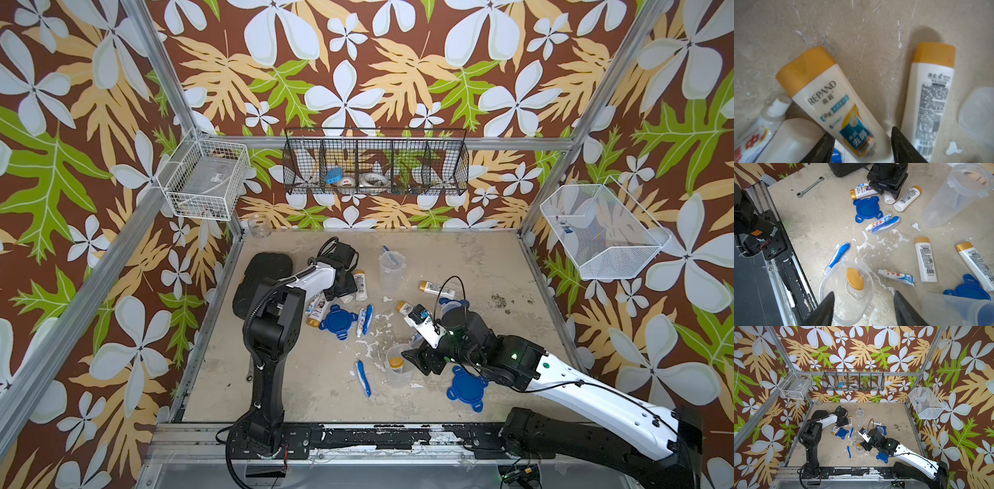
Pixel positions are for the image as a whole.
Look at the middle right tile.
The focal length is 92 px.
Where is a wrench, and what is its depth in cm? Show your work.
Pixel: (810, 187)
Endpoints: (797, 196), (823, 177)
Apparent span = sqrt((823 - 797)**2 + (196 - 177)**2) = 32 px
Physical span ~ 13.8 cm
Distance from the camera = focal length * physical span / apparent span = 92 * 13.8 / 32 = 39.7 cm
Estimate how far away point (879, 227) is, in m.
0.304
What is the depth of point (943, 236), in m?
0.294
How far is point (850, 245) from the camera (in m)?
0.305
